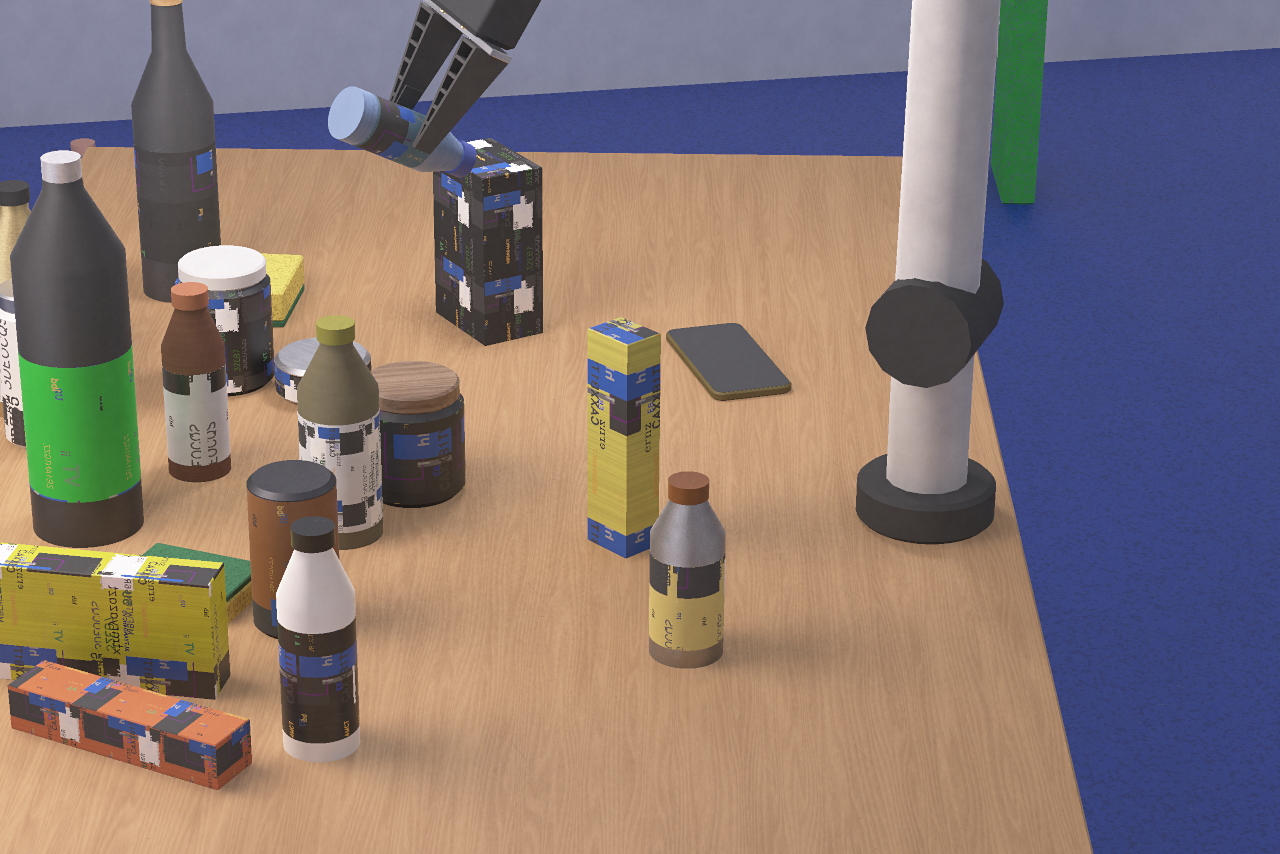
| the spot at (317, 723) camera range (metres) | 2.04 |
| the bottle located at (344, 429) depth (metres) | 2.31 |
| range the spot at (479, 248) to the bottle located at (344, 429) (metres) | 0.43 |
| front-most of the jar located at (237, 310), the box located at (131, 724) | box |
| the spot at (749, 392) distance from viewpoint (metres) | 2.62 |
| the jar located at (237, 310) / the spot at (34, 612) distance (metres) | 0.52 |
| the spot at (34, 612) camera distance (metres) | 2.13 |
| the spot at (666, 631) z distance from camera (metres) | 2.17 |
